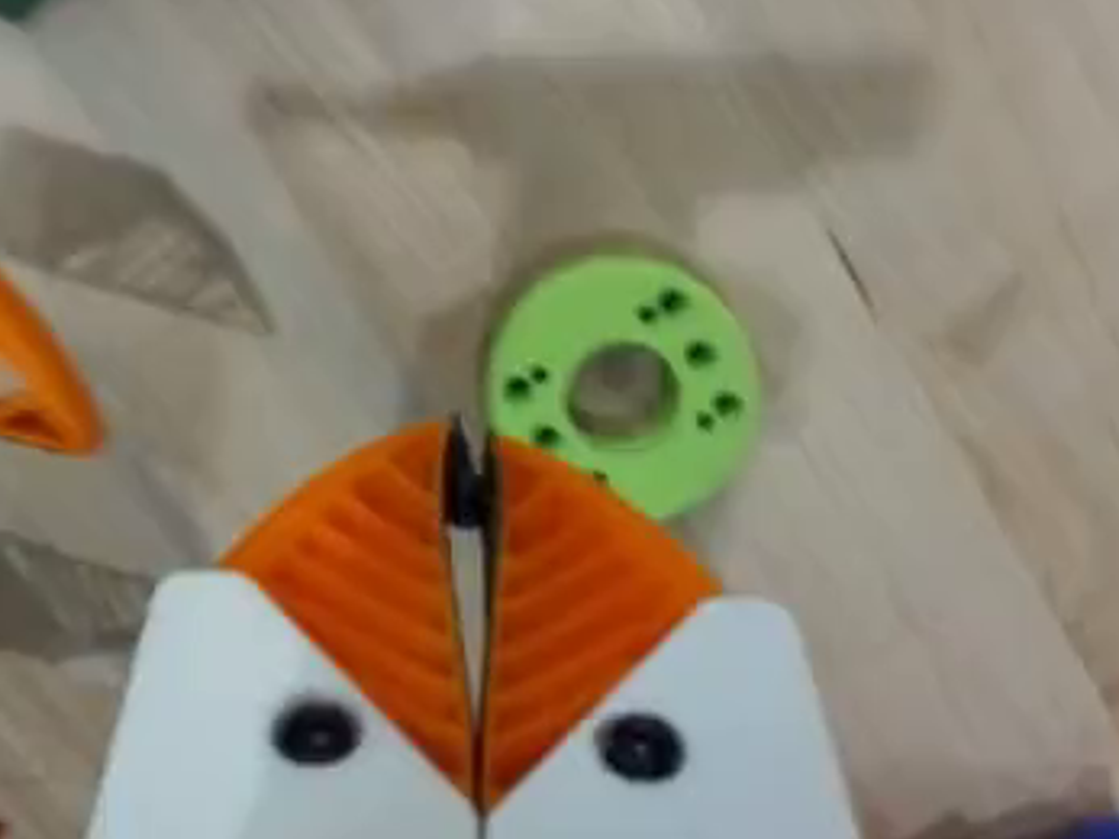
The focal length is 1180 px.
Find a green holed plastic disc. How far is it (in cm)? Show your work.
Position in the image: (620, 388)
Opposite edges: (513, 308), (754, 439)
Span in pixels = √((754 - 513)² + (439 - 308)²) = 274 px
Real span ≈ 9.0 cm
Depth = focal length · real span / span in pixels = 1180 · 9.0 / 274 = 38.8 cm
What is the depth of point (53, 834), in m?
0.453
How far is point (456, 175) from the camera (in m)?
0.386
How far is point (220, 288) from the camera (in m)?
0.397
